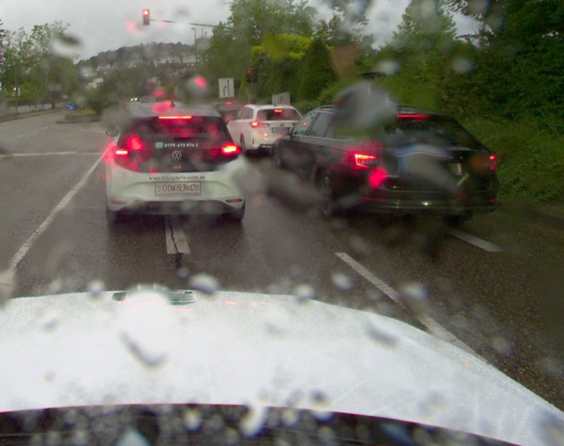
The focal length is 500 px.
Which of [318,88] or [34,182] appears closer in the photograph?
[34,182]

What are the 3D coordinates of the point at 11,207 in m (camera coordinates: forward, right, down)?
(6.72, -3.94, -0.10)

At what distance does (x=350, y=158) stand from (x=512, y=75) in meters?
6.40

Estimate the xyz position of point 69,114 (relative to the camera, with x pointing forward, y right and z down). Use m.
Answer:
(32.52, -15.07, -7.20)

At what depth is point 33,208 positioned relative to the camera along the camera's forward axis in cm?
679

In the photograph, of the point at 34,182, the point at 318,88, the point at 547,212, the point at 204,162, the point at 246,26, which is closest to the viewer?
the point at 204,162

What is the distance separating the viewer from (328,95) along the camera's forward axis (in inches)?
877

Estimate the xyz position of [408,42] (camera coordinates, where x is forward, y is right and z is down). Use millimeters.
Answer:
(23923, 5602, -8199)

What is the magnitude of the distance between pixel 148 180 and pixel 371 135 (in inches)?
103

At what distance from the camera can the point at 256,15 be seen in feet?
180

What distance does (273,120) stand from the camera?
43.7 feet

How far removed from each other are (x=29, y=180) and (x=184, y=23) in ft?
69.4

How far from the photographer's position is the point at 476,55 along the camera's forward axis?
1165 cm

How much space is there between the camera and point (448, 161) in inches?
241

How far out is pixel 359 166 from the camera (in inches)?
244

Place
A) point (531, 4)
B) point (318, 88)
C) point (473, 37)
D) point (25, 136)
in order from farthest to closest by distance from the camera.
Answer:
point (318, 88), point (25, 136), point (473, 37), point (531, 4)

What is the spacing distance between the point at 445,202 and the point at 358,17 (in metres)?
11.2

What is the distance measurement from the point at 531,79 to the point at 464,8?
3832 millimetres

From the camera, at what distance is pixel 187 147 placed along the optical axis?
229 inches

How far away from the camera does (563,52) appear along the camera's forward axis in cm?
972

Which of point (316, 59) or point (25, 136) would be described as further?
point (316, 59)

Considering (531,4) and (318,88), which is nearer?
(531,4)

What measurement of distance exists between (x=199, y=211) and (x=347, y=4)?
12108 millimetres
